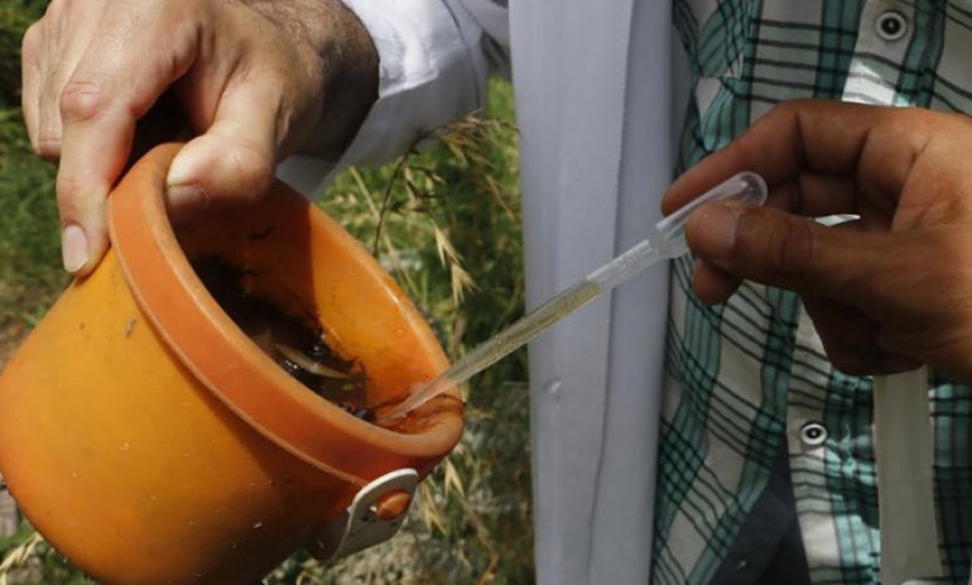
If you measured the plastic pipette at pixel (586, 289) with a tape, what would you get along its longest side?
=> Roughly 6.2 inches.
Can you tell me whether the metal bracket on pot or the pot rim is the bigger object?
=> The pot rim is bigger.
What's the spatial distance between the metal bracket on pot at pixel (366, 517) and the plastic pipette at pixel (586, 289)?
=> ~4.8 inches
